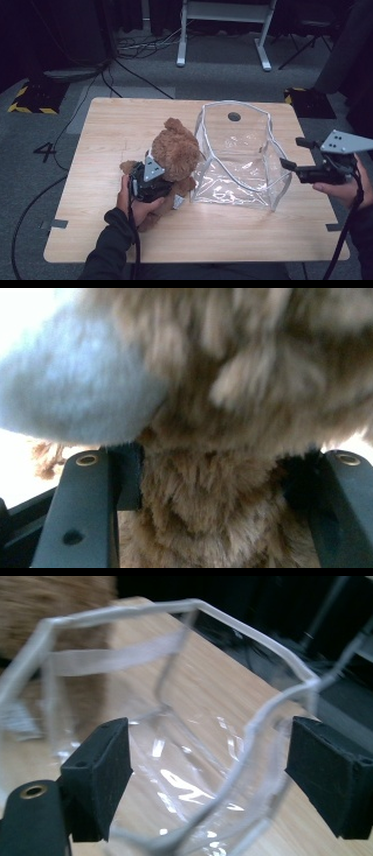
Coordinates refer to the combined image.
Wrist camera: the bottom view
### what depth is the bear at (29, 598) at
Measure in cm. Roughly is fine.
The bear at (29, 598) sits about 27 centimetres away.

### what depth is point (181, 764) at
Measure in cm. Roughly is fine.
Point (181, 764) sits about 38 centimetres away.

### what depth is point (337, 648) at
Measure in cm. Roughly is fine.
Point (337, 648) sits about 188 centimetres away.

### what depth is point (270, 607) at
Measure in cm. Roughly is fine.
Point (270, 607) sits about 180 centimetres away.

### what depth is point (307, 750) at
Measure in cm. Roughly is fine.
Point (307, 750) sits about 9 centimetres away.

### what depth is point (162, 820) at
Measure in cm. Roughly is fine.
Point (162, 820) sits about 32 centimetres away.

